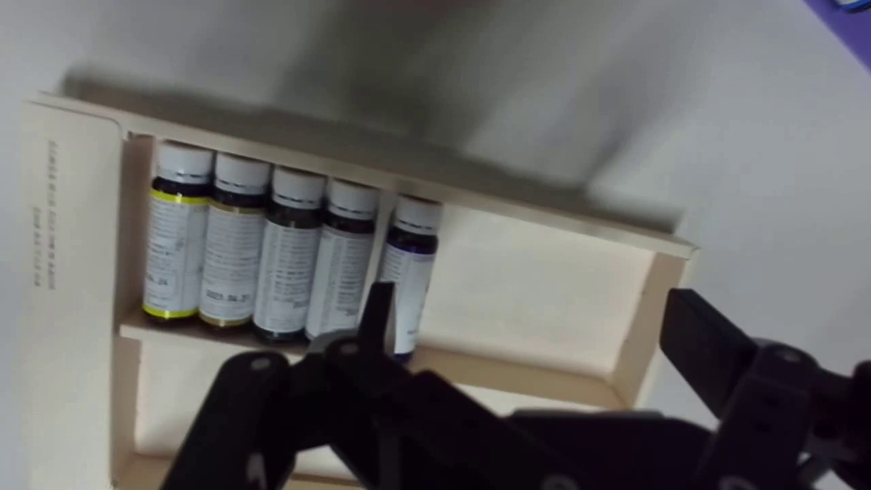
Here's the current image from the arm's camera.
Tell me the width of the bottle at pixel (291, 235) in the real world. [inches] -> I'd say 0.9 inches.
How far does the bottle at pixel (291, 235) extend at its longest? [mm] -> That's around 80 millimetres.
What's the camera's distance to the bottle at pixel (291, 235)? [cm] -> It's about 21.8 centimetres away.
